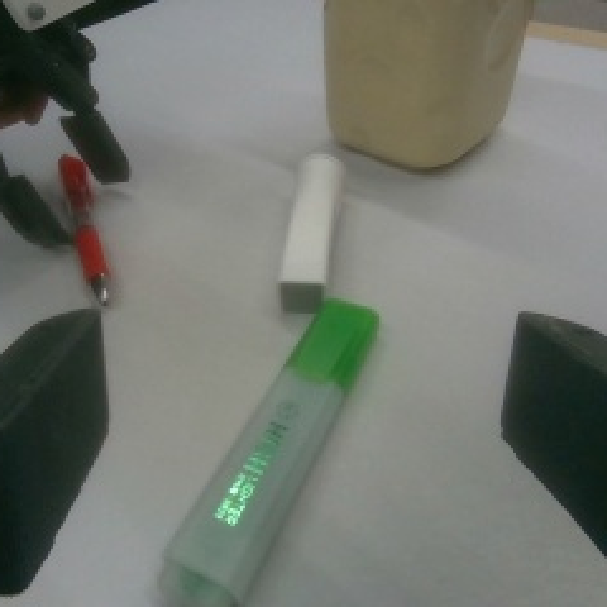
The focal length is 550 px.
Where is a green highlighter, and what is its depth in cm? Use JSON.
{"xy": [223, 537], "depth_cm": 15.0}
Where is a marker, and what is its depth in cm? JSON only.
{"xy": [72, 165], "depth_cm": 32.2}
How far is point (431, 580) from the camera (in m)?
0.153
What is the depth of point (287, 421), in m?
0.177
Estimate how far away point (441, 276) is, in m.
0.240
